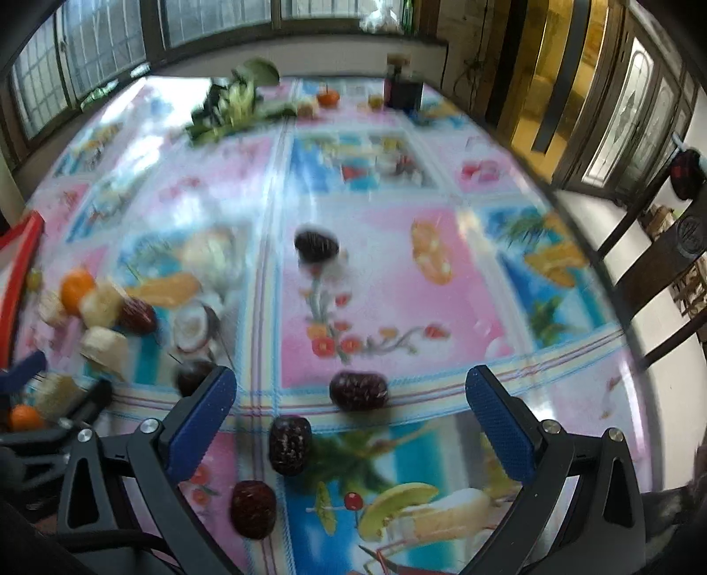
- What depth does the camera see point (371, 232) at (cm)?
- 18.1 cm
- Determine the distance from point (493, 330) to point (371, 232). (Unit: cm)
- 10.1 cm
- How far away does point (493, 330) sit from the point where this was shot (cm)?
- 14.2 cm
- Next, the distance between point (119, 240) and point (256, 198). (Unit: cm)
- 14.0 cm
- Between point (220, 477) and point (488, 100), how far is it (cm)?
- 156.5 cm
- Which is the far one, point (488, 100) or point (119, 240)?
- point (488, 100)
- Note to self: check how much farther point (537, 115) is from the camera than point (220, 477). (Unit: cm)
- 71.6 cm
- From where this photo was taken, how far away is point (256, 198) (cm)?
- 20.1 cm
